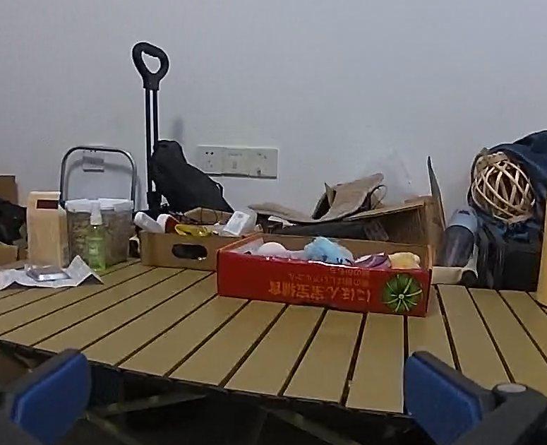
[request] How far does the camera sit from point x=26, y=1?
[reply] 1.72 m
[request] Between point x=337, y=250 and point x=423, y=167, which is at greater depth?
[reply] point x=423, y=167
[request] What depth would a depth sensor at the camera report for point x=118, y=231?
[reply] 1.03 m
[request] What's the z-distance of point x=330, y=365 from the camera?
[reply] 0.55 m
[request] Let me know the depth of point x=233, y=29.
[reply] 1.57 m
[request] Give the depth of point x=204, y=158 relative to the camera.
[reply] 1.63 m
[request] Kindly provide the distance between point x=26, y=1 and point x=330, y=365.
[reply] 1.83 m
